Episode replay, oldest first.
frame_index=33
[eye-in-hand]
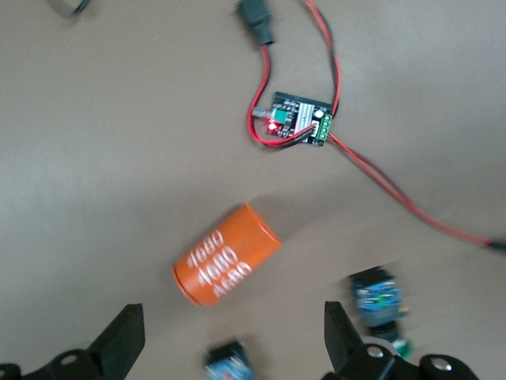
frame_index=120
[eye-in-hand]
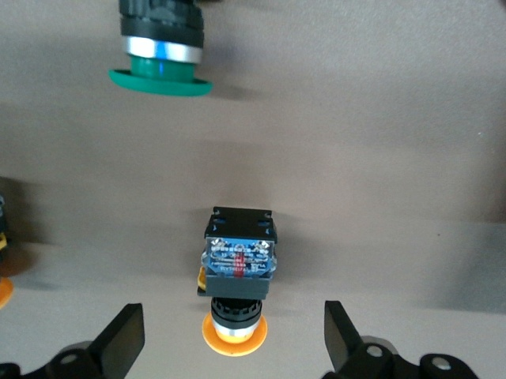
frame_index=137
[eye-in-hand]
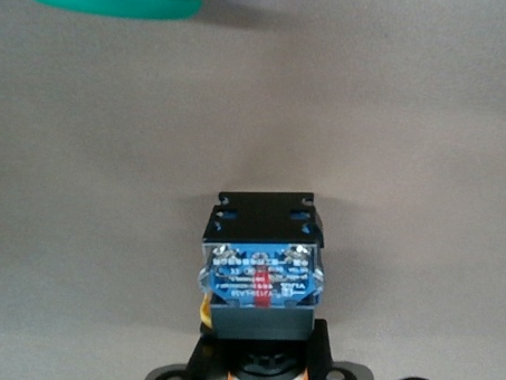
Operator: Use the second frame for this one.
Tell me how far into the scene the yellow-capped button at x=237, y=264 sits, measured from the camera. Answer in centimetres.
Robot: The distance between the camera and the yellow-capped button at x=237, y=264 comes out to 14.9 centimeters.
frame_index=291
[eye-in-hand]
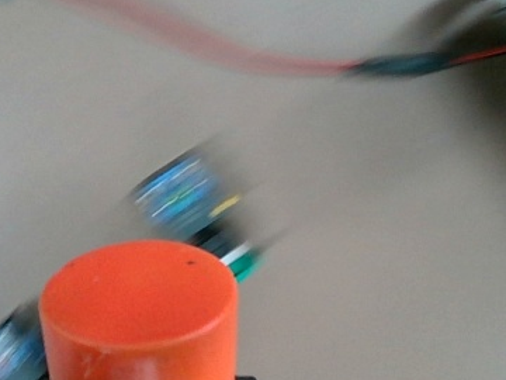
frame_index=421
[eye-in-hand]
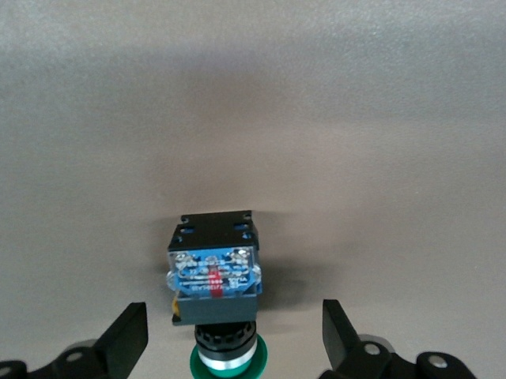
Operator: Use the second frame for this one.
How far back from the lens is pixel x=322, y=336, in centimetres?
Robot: The depth of pixel x=322, y=336 is 21.8 centimeters.
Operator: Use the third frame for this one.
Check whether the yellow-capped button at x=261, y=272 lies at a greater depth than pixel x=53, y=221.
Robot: no
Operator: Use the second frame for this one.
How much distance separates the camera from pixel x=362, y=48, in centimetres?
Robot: Measured from the camera, pixel x=362, y=48 is 13.1 centimeters away.
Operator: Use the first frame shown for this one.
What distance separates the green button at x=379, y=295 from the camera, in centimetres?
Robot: The estimated depth of the green button at x=379, y=295 from the camera is 26.4 centimeters.
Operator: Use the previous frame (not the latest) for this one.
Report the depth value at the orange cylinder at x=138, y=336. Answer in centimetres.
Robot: Along the camera's viewing axis, the orange cylinder at x=138, y=336 is 11.1 centimeters out.
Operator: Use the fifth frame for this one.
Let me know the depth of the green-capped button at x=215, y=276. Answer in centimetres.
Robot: The distance between the lens and the green-capped button at x=215, y=276 is 12.1 centimeters.
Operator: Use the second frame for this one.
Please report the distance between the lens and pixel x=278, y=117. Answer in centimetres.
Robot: Along the camera's viewing axis, pixel x=278, y=117 is 14.5 centimeters out.
